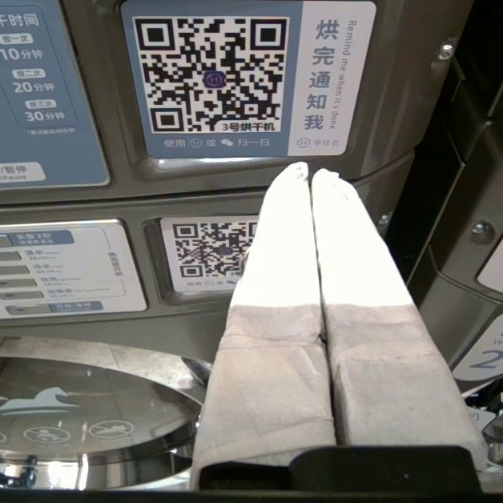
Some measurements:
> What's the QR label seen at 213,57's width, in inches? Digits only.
2.5
